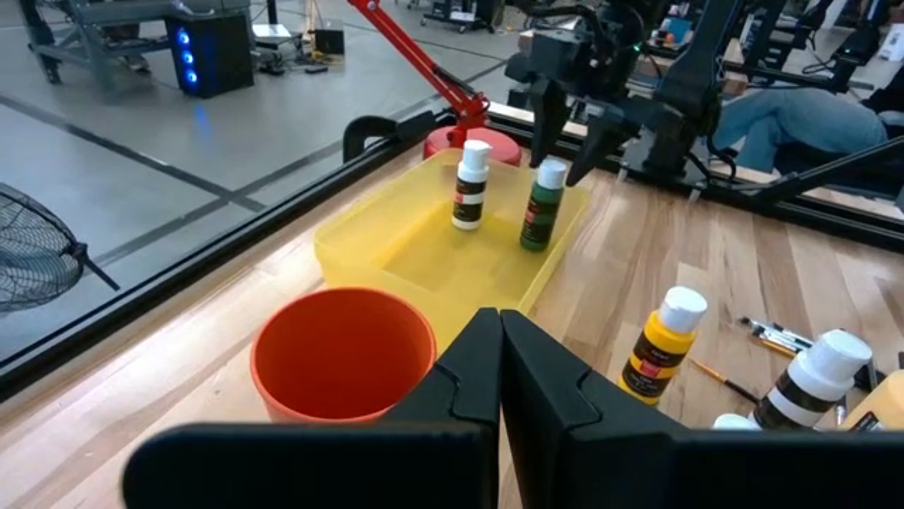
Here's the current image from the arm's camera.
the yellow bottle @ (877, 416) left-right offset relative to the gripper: right: 203 mm
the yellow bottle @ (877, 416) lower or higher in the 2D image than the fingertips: lower
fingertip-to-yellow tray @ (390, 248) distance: 392 mm
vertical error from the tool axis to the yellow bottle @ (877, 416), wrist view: down: 97 mm
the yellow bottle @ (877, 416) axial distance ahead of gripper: 92 mm
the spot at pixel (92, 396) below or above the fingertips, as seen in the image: below
